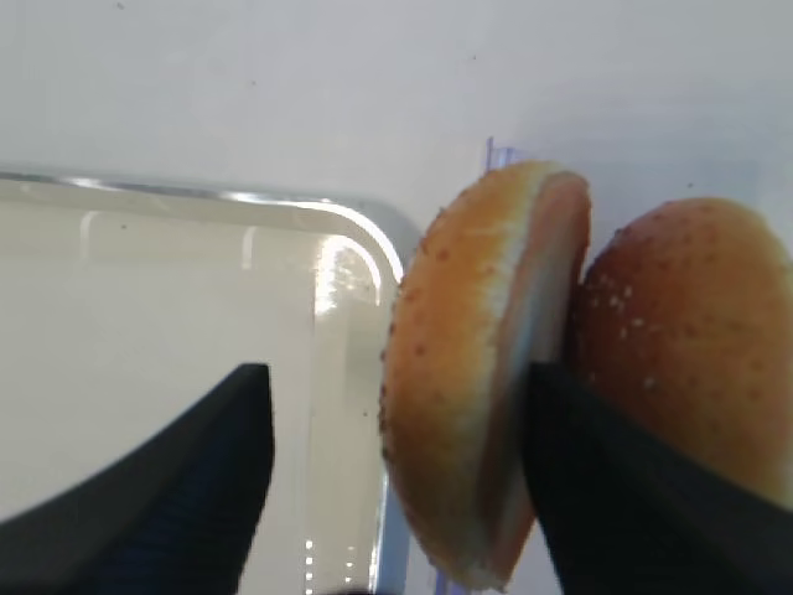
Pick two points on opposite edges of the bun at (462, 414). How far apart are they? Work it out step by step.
Actual span: about 7.8 cm
Edge pixels: (433, 563), (512, 167)
Apparent span = sqrt((512 - 433)^2 + (563 - 167)^2) = 404 px
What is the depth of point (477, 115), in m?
0.200
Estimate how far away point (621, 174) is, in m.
0.196
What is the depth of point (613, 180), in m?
0.196
